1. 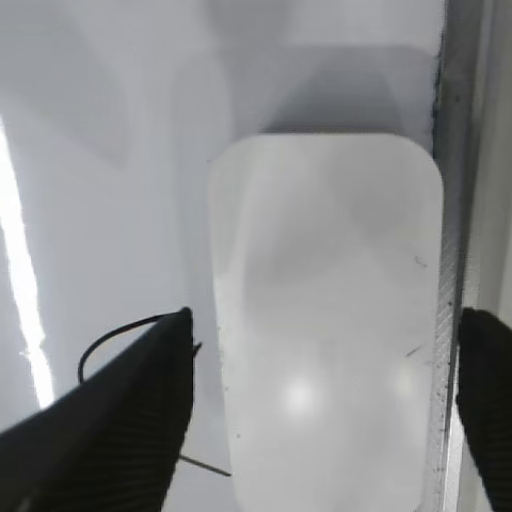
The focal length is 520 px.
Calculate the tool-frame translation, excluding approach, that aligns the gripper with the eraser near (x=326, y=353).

1 millimeter to the right and 20 millimeters down

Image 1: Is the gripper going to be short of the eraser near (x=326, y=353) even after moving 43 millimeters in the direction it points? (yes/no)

no

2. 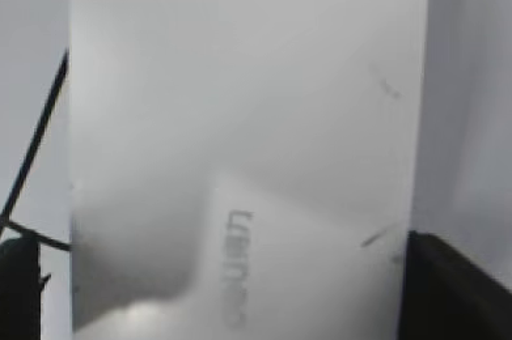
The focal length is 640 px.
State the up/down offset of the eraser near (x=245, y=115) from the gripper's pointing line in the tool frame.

32 millimeters up

